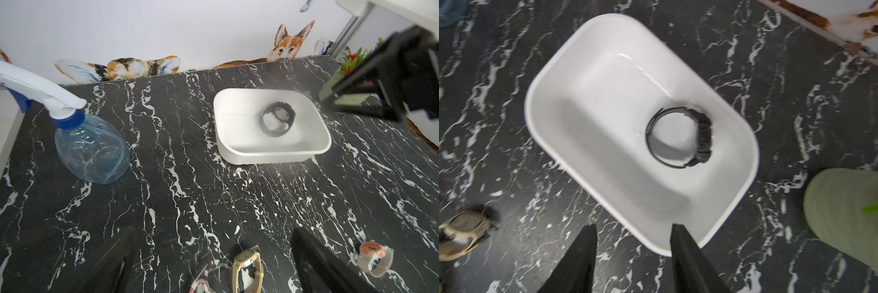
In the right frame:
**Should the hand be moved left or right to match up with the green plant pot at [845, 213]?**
right

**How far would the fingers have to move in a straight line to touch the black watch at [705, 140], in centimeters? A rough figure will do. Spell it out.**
sixteen centimetres

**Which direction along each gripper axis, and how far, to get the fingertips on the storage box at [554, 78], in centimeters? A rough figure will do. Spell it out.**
left: ten centimetres, up: four centimetres, forward: sixteen centimetres

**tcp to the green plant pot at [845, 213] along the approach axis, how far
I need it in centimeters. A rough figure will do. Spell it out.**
nine centimetres

